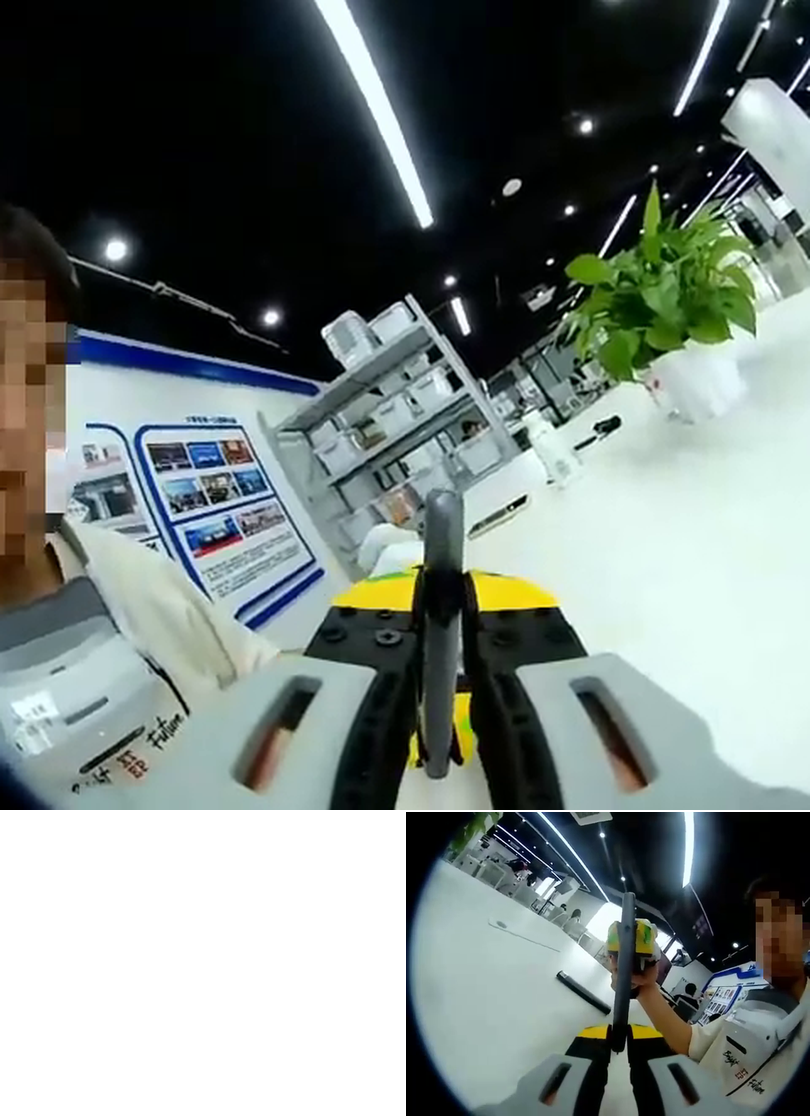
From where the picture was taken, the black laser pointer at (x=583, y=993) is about eleven inches away.
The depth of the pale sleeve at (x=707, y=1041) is ten inches.
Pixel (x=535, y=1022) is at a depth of five inches.
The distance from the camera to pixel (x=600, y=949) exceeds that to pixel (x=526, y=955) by one hundred eighty-five inches.
